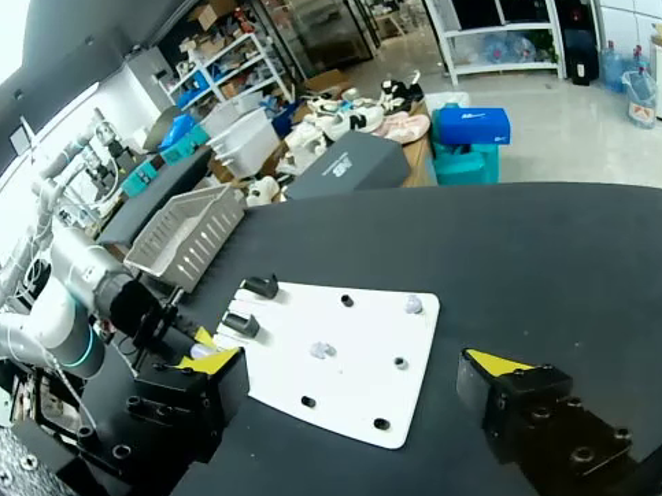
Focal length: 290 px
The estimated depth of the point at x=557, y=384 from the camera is 0.053 meters.
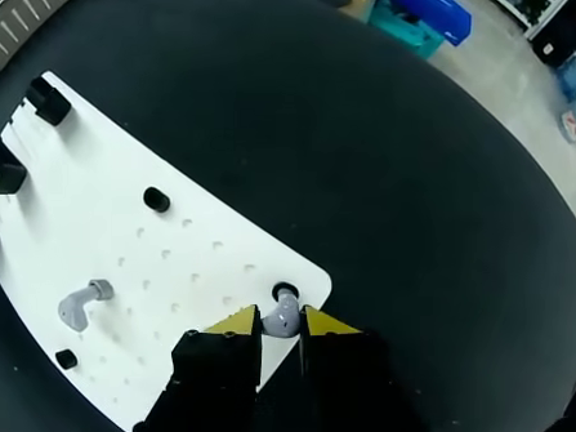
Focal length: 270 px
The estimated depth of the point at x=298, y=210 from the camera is 0.146 meters.
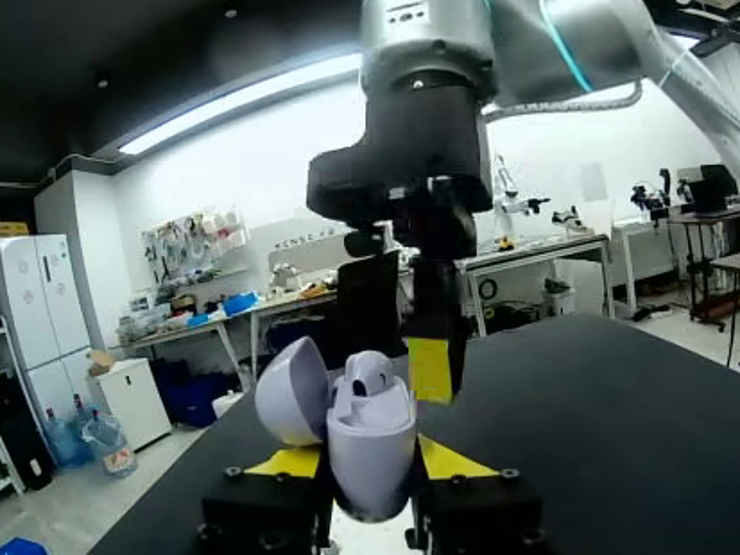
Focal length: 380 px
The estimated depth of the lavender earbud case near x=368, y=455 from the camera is 0.090 meters.
